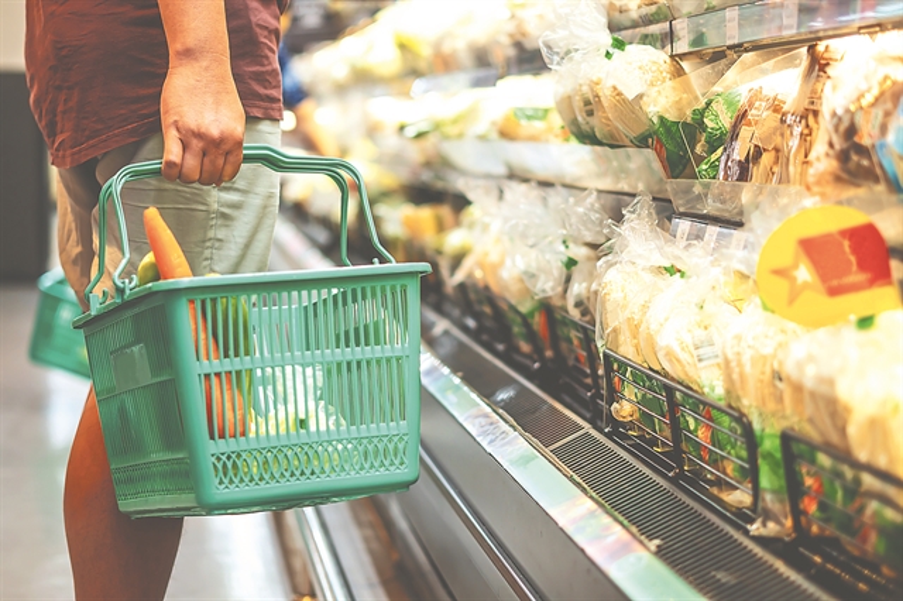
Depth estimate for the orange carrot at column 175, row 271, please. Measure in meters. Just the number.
1.71

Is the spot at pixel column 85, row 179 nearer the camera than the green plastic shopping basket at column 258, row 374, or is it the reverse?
green plastic shopping basket at column 258, row 374

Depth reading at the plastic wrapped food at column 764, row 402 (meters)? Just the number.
1.56

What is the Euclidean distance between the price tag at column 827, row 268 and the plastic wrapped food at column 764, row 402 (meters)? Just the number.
0.16

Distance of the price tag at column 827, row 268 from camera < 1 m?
No.

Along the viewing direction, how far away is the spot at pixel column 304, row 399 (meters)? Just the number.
1.62

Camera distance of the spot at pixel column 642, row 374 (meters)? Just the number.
1.78

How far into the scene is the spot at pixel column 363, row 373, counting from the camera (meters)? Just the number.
1.62

